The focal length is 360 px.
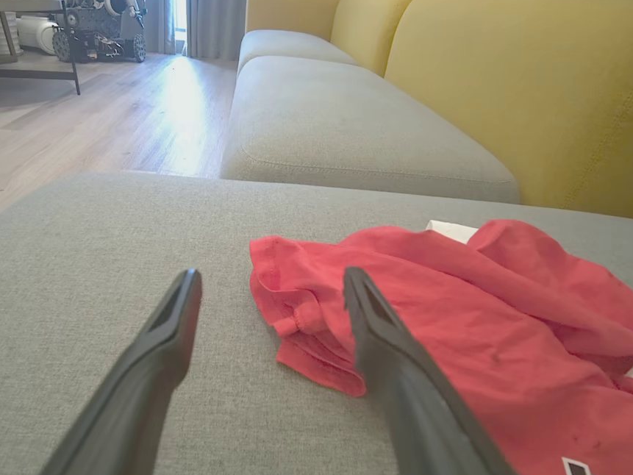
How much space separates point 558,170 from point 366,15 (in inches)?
60.65

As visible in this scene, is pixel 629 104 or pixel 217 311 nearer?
pixel 217 311

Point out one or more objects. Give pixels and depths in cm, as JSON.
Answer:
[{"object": "yellow backrest", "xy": [563, 78], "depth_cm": 70.7}]

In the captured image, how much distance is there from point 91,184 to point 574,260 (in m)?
0.482

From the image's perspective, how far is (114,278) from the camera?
0.261m

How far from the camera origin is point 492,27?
36.48 inches

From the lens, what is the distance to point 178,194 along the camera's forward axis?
1.303 ft

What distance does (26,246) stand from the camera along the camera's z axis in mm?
282

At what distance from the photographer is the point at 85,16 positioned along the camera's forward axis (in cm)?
258.4

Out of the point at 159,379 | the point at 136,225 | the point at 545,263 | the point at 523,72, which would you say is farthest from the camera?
the point at 523,72

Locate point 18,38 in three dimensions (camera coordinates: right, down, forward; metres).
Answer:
(-2.334, -1.580, 2.511)

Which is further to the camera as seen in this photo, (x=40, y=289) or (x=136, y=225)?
(x=136, y=225)

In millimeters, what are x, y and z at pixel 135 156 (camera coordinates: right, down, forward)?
(-704, -320, 1331)

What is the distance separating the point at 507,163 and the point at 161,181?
2.367ft

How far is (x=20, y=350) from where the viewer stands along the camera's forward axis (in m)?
0.198

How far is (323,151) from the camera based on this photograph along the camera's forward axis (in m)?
0.651

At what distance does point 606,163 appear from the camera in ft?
2.155

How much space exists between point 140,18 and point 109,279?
3.396 meters
